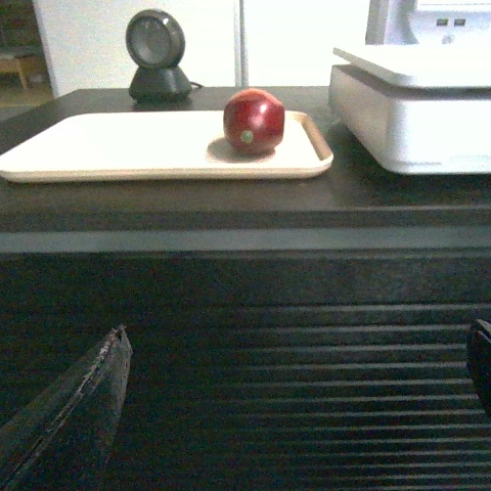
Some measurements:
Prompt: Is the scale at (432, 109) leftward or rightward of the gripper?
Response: Easy: right.

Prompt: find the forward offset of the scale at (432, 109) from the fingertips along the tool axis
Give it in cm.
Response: Still 22.8 cm.

